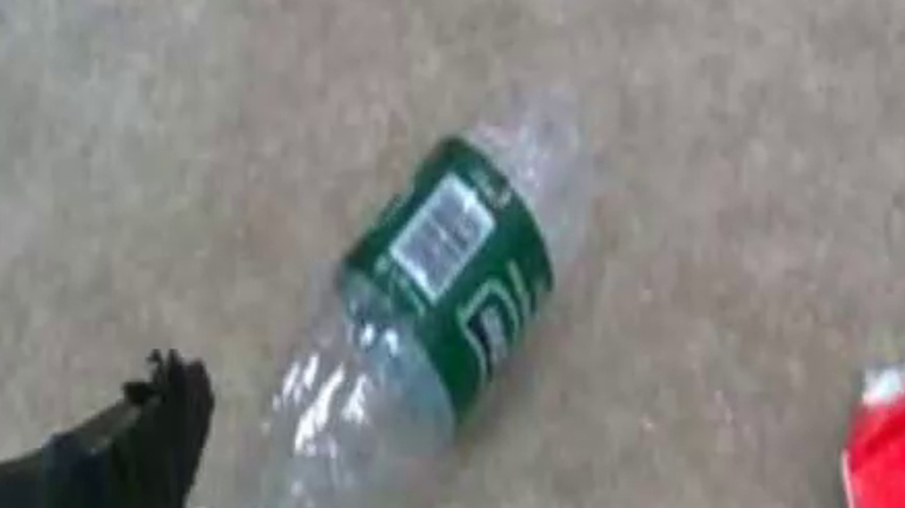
What width must the gripper clear to close on the green label? A rough figure will do. 5 cm
the depth at the green label? A rough figure will do. 33 cm
Camera distance of the bottle? A rough figure will do. 33 cm
